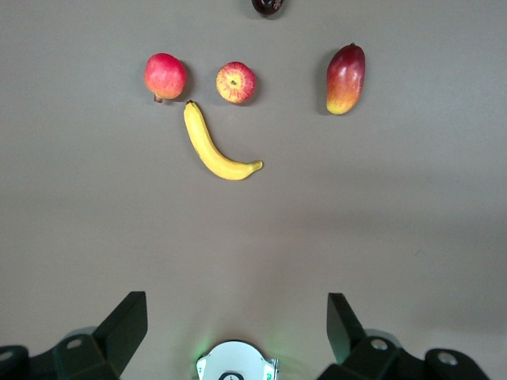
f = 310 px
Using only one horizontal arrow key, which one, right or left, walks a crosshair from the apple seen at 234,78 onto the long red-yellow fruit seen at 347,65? right
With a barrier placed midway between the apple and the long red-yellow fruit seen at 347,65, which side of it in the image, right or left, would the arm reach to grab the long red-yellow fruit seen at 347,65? right
